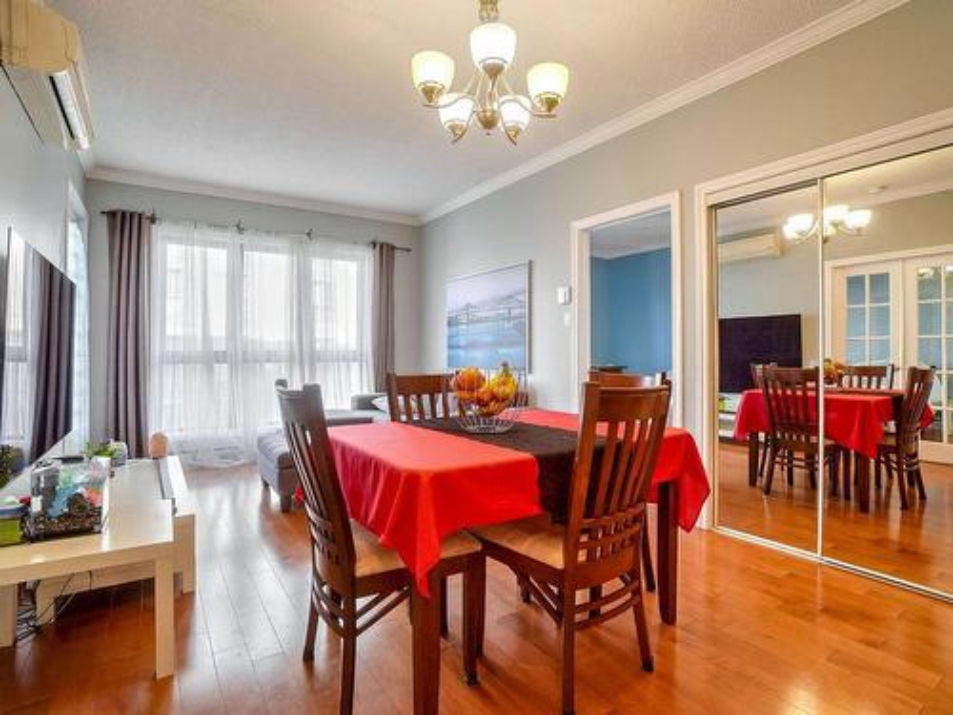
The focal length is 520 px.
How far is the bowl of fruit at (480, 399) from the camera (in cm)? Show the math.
Opposite edges: (479, 368), (479, 434)
Physical span ≈ 24.9 cm
Span in the image = 434 - 368 = 66 px
Depth = focal length * physical span / span in the image = 520 * 24.9 / 66 = 196.2 cm
